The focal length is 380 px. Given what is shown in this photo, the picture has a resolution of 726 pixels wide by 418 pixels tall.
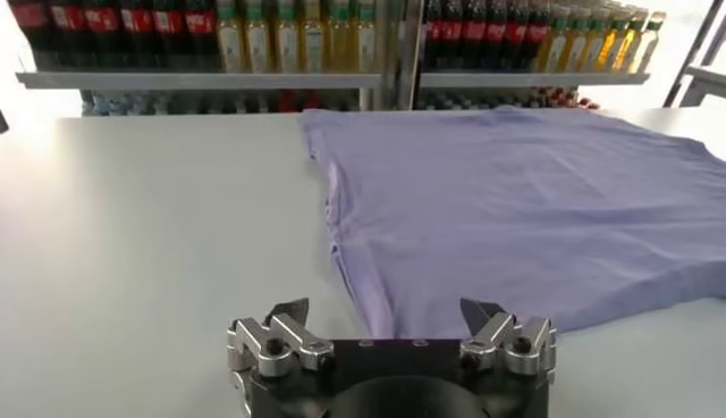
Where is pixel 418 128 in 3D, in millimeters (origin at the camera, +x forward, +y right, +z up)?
(541, 79, 124)

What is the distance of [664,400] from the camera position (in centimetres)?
22.0

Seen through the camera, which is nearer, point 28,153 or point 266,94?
point 28,153

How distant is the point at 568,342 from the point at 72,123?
60.0cm

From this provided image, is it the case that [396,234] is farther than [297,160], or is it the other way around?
[297,160]

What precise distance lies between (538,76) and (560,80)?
0.104 m

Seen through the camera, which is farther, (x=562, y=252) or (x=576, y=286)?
(x=562, y=252)

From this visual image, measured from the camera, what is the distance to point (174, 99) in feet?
3.778

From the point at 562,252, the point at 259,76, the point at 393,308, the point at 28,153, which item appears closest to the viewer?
the point at 393,308

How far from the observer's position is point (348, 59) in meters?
1.046

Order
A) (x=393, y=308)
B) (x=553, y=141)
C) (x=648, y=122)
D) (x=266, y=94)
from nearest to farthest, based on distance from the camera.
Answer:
(x=393, y=308)
(x=553, y=141)
(x=648, y=122)
(x=266, y=94)

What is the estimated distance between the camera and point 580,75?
4.036 feet

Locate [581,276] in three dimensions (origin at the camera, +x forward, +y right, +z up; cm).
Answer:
(29.6, 17.4, -4.9)

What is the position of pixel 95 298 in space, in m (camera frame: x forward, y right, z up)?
(0.254, -0.183, -0.057)

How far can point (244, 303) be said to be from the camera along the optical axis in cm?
25.9

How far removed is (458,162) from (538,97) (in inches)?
46.06

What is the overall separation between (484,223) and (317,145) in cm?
23.0

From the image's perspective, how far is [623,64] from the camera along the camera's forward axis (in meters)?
1.247

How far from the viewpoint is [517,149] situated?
0.508m

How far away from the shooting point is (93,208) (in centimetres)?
33.6

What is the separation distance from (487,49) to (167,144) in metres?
0.999

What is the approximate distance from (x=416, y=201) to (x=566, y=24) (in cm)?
110.0

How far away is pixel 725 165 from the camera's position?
0.513 meters
